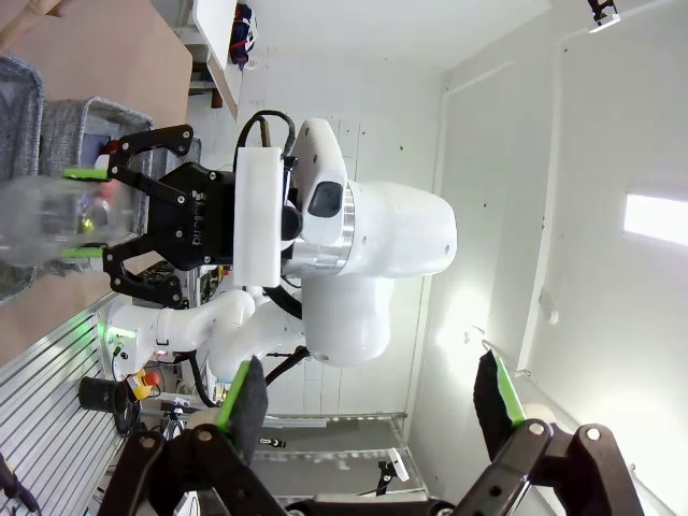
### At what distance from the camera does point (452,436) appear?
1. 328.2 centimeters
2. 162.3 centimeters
1

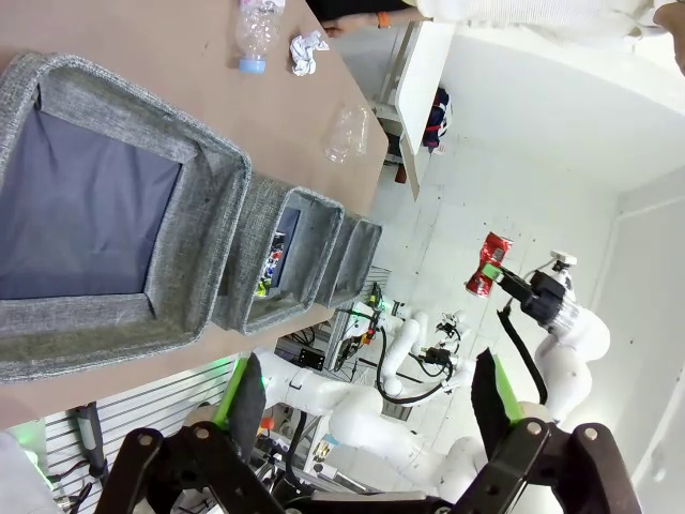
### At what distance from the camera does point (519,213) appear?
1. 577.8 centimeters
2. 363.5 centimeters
2

